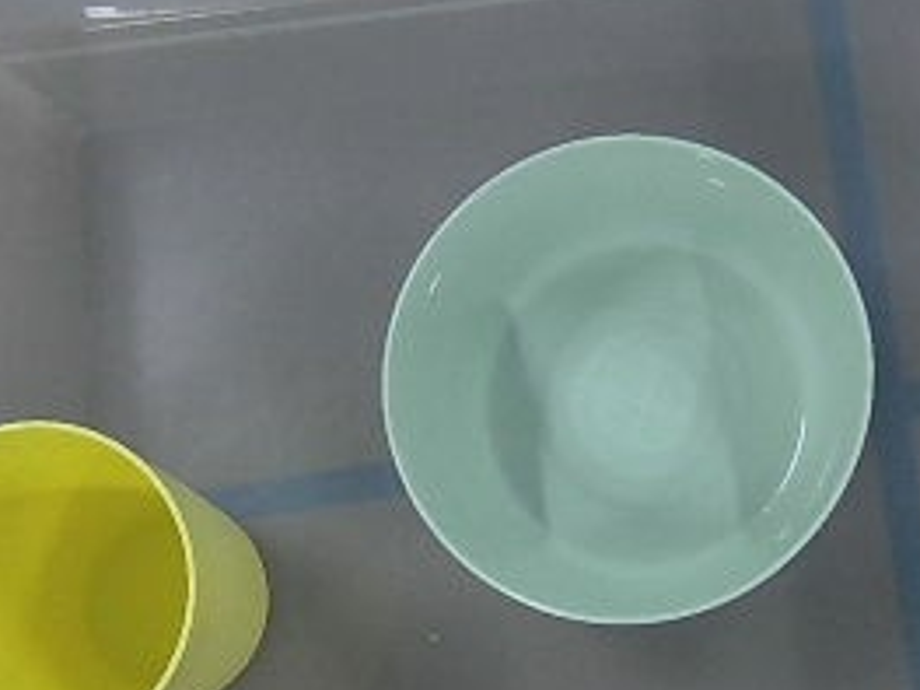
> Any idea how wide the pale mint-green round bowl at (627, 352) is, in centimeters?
12 centimeters
